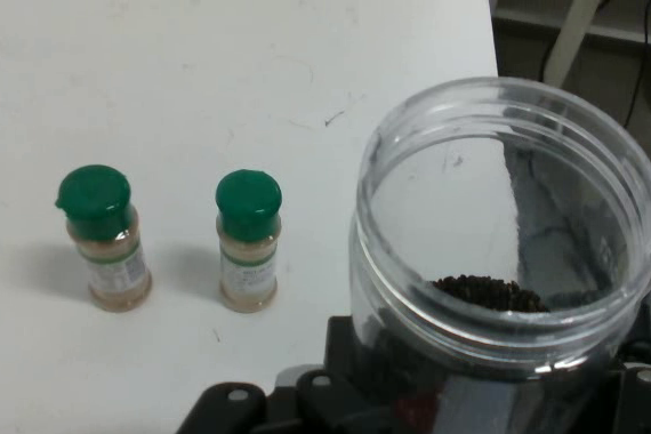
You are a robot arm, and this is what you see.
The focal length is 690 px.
Q: Width of the spice bottle @ 94,198 greater than 8.3 cm?
A: No
Q: Compute the depth of the spice bottle @ 94,198 in camera coordinates. I need it in centimeters. A rough figure will do.
A: 36 cm
